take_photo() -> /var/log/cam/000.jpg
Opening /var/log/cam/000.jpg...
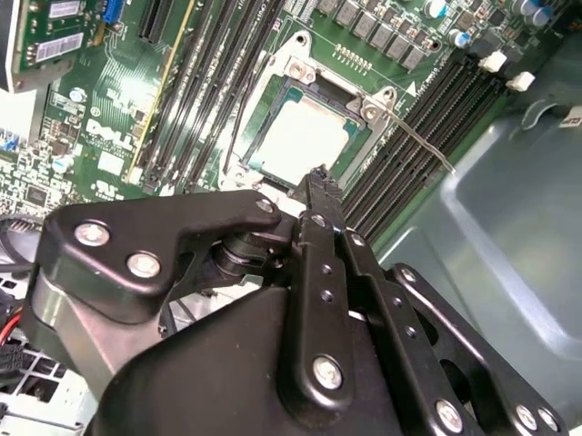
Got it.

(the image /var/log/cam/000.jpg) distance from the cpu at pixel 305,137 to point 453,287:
11.3 cm
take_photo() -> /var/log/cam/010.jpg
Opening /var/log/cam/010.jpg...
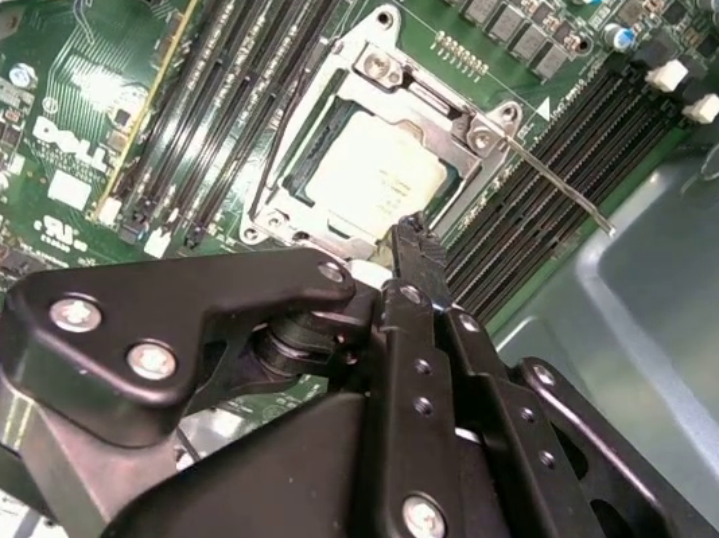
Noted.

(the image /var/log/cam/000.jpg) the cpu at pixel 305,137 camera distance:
20.3 cm
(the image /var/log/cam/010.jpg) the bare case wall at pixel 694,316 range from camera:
16.8 cm
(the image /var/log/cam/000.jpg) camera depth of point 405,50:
18.3 cm
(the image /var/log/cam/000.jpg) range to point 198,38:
17.8 cm
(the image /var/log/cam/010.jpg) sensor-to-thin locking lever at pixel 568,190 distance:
20.8 cm
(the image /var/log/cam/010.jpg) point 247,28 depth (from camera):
17.6 cm
